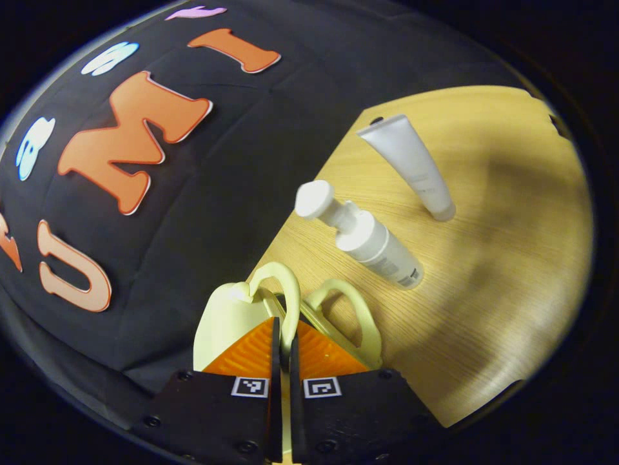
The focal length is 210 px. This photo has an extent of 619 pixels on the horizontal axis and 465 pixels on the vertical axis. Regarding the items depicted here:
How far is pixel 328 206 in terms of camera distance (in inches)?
5.53

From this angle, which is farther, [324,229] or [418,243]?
[324,229]

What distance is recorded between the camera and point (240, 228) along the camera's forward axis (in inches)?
21.85

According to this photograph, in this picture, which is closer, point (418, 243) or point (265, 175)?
point (418, 243)

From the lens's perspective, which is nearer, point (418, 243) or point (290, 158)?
point (418, 243)

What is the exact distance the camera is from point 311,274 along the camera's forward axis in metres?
0.408

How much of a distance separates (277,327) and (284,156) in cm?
55.1

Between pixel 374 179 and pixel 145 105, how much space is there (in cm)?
61.4

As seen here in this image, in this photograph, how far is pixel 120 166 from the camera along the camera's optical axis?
0.320m

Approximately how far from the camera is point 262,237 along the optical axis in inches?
23.50

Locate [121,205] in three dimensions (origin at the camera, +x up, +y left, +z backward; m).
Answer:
(0.083, 0.466, -0.348)

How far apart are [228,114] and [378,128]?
0.475 metres

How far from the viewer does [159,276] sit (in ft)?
1.481

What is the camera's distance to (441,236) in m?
0.233

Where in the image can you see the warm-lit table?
[503,271]

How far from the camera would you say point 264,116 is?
490mm

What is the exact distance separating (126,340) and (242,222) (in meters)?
0.660

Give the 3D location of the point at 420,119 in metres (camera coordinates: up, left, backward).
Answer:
(0.302, -0.277, -0.363)
